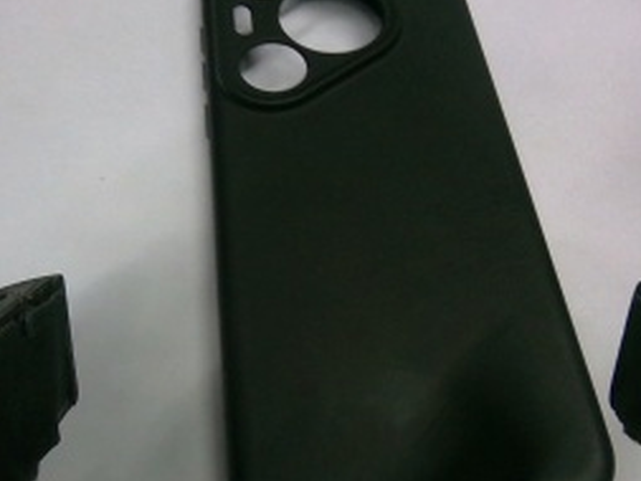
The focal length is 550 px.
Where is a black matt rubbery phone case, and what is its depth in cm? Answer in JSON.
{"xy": [411, 411], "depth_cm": 11.0}
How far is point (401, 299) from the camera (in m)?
0.12
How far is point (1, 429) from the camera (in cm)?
6.9
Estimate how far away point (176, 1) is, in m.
0.17
